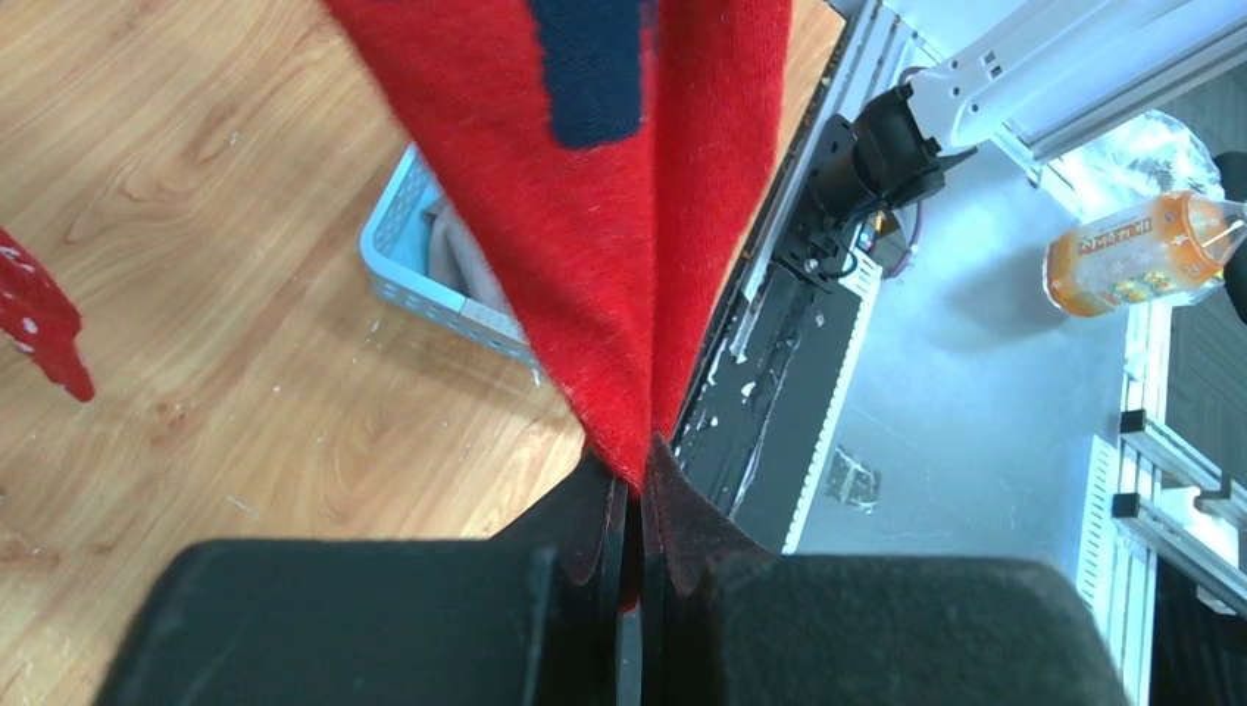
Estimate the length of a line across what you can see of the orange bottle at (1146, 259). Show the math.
Physical size ≈ 9.9 cm
Opposite edges: (1133, 206), (1156, 297)
Size in the image = sqrt((1156 - 1133)^2 + (297 - 206)^2) = 94 px
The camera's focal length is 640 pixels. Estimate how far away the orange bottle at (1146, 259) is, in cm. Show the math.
Depth = focal length * physical size / size in the image = 640 * 9.9 / 94 = 67.4 cm
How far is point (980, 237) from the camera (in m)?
0.719
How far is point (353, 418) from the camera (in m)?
0.400
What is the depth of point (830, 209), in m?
0.599
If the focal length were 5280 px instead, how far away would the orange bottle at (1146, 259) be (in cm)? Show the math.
Depth = focal length * physical size / size in the image = 5280 * 9.9 / 94 = 556.1 cm
